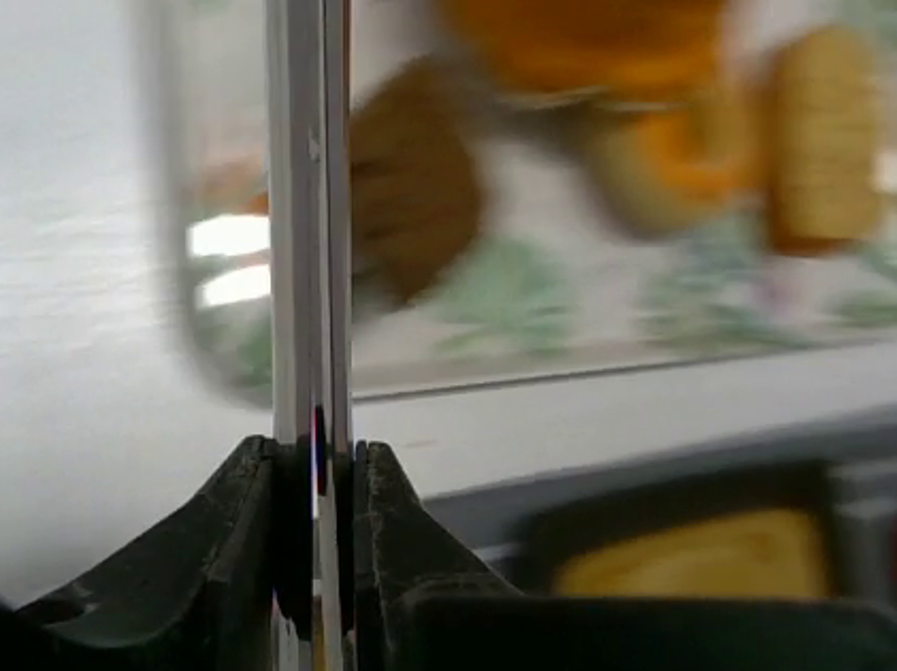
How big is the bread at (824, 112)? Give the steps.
Physical span ~ 11.4 cm
Endpoints: (824, 26), (824, 252)
Span in pixels = 252 - 26 = 226 px
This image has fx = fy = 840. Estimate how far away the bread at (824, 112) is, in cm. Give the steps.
Depth = focal length * physical span / span in pixels = 840 * 11.4 / 226 = 42.4 cm
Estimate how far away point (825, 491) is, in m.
0.413
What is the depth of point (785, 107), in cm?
41.3
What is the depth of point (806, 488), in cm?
40.8
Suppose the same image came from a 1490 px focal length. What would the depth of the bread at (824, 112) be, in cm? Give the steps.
Depth = focal length * physical span / span in pixels = 1490 * 11.4 / 226 = 75.2 cm
